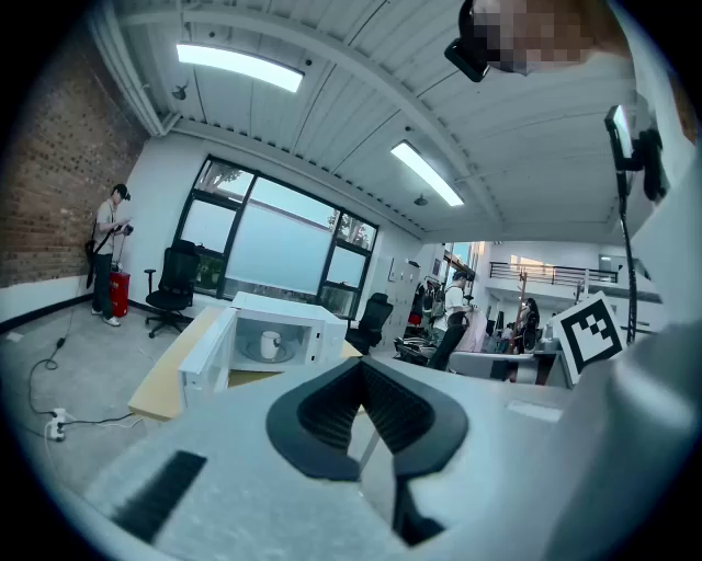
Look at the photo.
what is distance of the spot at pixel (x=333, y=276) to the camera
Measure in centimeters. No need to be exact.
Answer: 327 centimeters
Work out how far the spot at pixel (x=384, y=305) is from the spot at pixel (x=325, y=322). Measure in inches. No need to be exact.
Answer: 79 inches
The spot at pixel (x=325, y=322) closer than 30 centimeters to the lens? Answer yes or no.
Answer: no
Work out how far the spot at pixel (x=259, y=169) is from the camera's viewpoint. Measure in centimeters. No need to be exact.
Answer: 224 centimeters
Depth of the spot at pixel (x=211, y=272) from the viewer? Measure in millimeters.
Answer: 2170 millimeters
